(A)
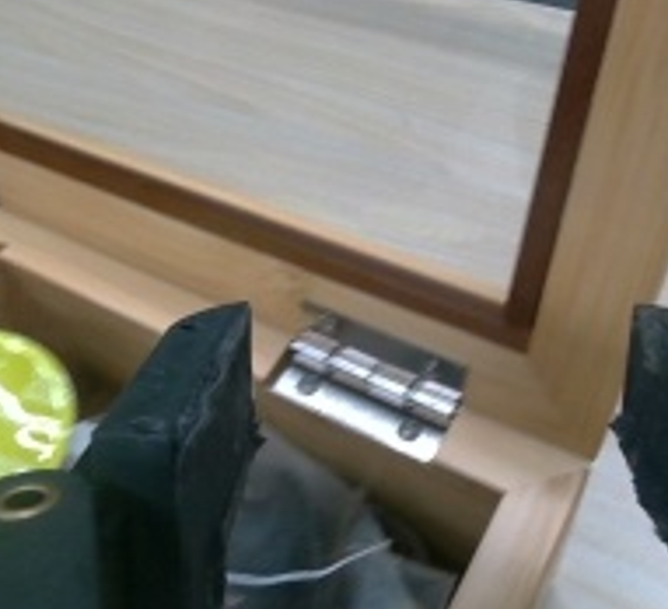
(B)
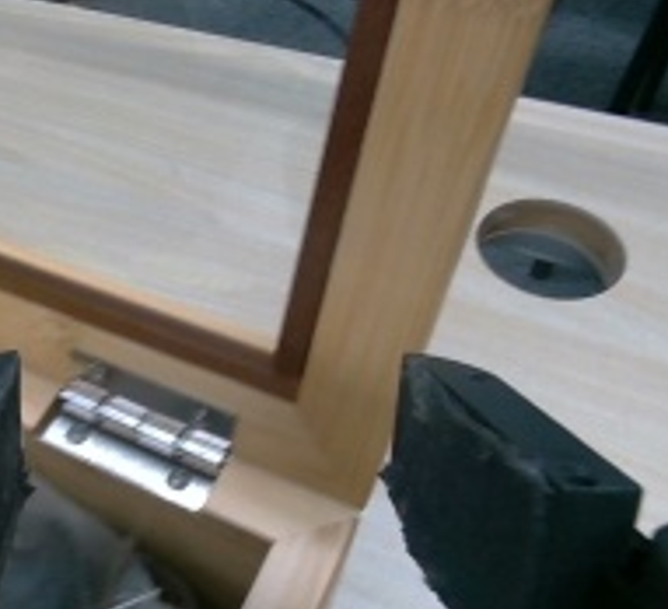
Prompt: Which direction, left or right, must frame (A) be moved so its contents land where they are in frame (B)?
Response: left

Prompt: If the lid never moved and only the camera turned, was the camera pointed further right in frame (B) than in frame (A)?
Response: yes

